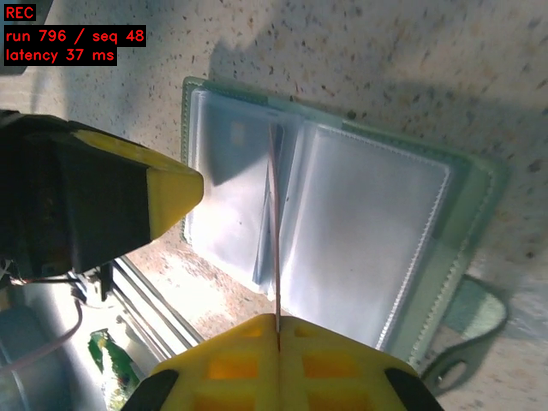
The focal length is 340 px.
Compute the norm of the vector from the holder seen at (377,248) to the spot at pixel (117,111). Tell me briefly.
That's roughly 224 millimeters.

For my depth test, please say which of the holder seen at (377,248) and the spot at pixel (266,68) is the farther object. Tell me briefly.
The spot at pixel (266,68) is further.

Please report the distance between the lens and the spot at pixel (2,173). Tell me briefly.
I'd say 116 millimeters.

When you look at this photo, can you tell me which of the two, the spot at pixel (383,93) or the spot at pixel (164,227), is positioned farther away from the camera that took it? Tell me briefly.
The spot at pixel (164,227) is farther.

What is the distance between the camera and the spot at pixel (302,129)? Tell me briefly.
139 millimeters, roughly.

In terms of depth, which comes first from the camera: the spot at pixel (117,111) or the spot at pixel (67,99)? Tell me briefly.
The spot at pixel (117,111), it seems.

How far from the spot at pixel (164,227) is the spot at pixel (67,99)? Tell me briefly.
It's about 246 millimeters.

